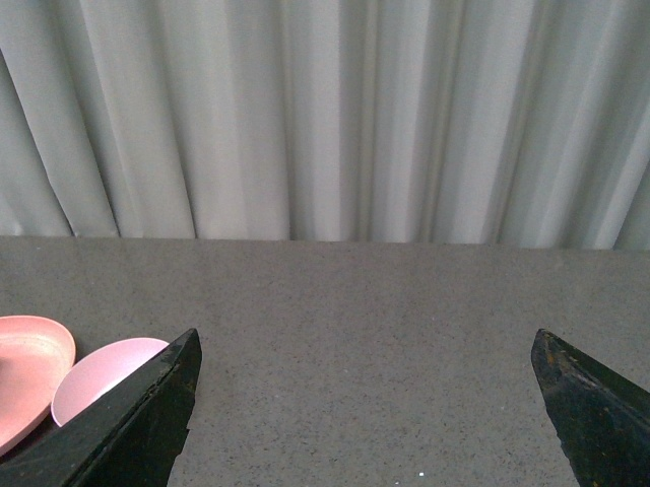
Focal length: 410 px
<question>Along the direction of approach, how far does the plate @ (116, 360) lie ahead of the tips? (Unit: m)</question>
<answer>0.25 m</answer>
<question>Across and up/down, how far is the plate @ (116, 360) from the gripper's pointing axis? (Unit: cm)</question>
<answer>24 cm to the left, 26 cm down</answer>
